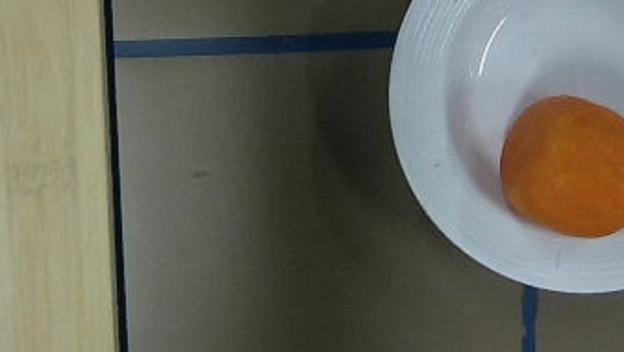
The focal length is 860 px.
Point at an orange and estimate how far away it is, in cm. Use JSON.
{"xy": [574, 162], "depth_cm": 43.1}
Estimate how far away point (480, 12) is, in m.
0.47
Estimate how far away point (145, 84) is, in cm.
48.1
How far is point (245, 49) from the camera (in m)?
0.48
